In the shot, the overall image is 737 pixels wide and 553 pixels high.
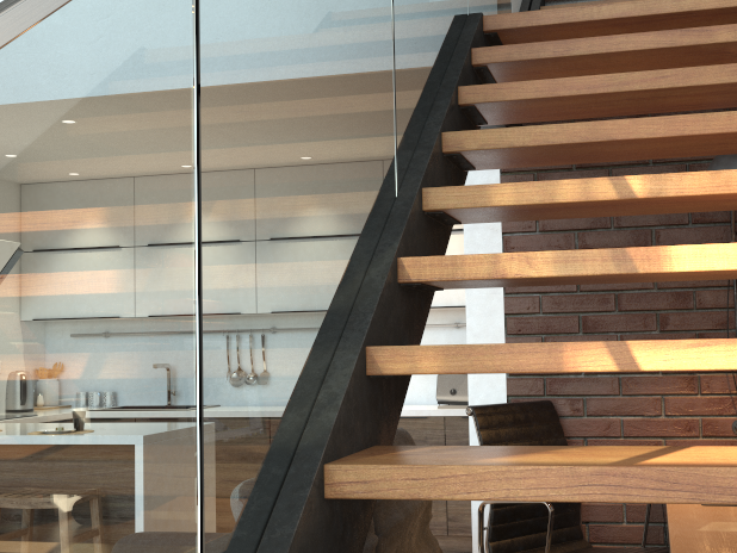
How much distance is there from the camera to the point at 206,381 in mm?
1283

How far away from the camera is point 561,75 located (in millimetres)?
3244

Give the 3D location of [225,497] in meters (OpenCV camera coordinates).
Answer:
(-0.18, 0.28, 1.33)

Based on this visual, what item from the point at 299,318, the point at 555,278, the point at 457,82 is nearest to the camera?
the point at 299,318

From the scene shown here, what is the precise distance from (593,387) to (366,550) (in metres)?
2.18

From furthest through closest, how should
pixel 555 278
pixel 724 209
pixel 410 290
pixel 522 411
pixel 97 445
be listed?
pixel 522 411 → pixel 724 209 → pixel 410 290 → pixel 555 278 → pixel 97 445

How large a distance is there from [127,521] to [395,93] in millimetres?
1439

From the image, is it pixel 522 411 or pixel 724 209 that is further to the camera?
pixel 522 411

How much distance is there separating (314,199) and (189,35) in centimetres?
50

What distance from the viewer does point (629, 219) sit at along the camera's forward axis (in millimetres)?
4219

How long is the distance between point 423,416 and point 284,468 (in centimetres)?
474

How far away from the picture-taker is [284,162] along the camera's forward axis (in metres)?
1.59

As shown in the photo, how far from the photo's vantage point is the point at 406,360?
71.2 inches

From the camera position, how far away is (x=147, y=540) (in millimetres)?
1118

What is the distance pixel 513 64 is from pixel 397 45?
0.84 m

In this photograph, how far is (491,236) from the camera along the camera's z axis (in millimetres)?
4354

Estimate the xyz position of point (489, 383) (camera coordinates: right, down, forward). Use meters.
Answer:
(0.49, 0.44, 4.32)

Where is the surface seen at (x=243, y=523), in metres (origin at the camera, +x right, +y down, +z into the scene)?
(-0.16, 0.32, 1.38)

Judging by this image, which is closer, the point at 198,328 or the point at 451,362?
the point at 198,328

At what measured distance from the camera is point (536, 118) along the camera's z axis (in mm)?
3039

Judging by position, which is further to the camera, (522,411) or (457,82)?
(522,411)

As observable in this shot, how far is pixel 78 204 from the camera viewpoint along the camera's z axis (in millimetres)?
1008

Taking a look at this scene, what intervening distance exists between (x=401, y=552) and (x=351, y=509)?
101cm
